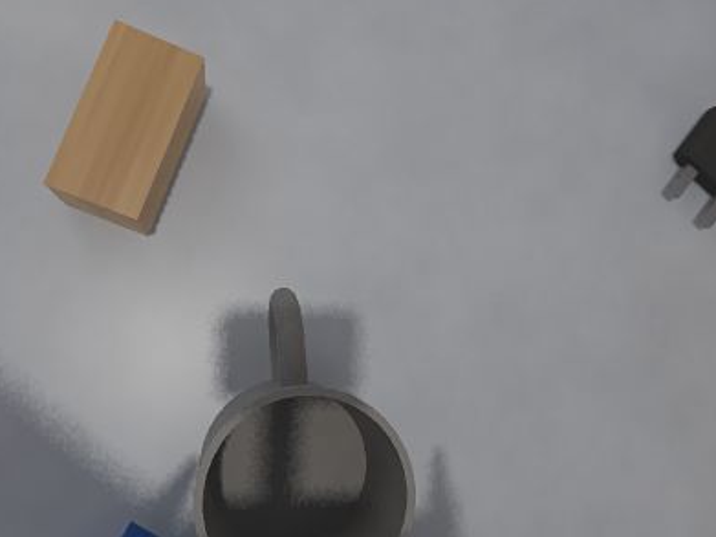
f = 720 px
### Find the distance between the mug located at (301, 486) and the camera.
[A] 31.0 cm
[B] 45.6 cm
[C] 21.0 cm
A

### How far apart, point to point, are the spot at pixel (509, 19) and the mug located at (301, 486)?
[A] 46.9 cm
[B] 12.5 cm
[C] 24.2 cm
C

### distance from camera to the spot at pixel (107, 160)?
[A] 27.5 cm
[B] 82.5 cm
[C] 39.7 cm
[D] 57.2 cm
A

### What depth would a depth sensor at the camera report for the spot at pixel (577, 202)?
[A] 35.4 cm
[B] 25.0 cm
A

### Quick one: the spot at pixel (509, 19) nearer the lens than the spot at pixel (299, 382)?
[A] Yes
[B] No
B

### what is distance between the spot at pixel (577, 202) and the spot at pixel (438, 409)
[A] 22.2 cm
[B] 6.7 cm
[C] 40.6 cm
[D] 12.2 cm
D

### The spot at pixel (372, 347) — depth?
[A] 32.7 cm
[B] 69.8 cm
A

